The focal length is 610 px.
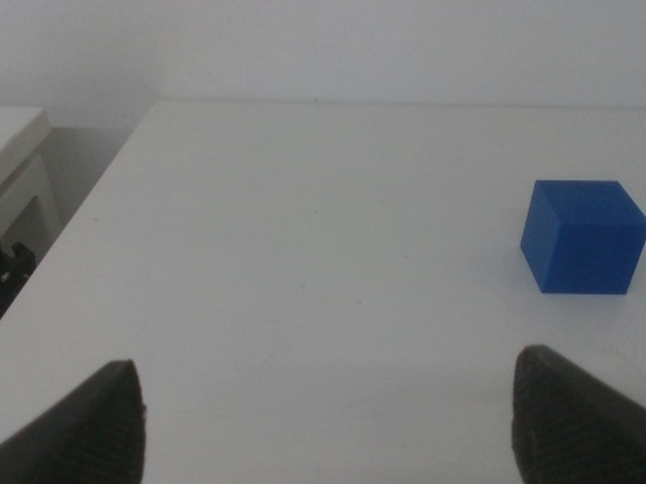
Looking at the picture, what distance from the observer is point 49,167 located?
2.253 ft

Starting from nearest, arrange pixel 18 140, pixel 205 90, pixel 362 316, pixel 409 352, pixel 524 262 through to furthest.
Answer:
pixel 409 352 < pixel 362 316 < pixel 524 262 < pixel 18 140 < pixel 205 90

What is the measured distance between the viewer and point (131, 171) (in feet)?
1.633

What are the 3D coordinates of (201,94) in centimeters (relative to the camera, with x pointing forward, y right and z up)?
(62.8, -12.5, 15.2)

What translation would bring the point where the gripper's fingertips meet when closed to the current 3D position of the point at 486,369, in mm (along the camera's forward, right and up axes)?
(195, 81, -36)

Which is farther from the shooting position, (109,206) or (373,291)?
(109,206)

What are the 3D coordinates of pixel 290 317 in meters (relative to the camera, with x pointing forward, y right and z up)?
(0.347, -0.019, -0.044)

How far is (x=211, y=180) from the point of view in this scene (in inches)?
19.07

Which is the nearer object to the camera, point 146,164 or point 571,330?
point 571,330

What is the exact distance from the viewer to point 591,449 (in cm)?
8.9

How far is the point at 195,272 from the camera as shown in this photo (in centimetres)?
38.3

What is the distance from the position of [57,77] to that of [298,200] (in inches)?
13.14

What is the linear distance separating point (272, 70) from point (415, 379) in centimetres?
39.7

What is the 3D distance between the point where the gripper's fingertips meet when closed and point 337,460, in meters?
0.163

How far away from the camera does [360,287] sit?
0.370 metres

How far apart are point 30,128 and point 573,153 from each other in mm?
500

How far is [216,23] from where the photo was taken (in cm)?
58.5

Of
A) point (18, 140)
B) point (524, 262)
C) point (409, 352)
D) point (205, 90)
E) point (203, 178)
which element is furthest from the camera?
point (205, 90)

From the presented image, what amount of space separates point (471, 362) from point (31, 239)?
1.609 feet

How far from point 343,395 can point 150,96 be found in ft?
1.463

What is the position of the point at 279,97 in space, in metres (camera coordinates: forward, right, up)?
(0.624, -0.045, 0.148)

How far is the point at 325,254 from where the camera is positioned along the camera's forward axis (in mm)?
399

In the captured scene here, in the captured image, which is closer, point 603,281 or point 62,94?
point 603,281

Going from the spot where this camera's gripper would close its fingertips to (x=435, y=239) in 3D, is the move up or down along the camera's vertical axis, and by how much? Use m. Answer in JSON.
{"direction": "up", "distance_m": 0.031}

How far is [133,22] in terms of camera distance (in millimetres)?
590

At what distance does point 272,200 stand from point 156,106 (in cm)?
23.3

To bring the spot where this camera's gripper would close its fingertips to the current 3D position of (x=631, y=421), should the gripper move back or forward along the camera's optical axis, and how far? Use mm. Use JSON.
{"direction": "back", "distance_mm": 33}
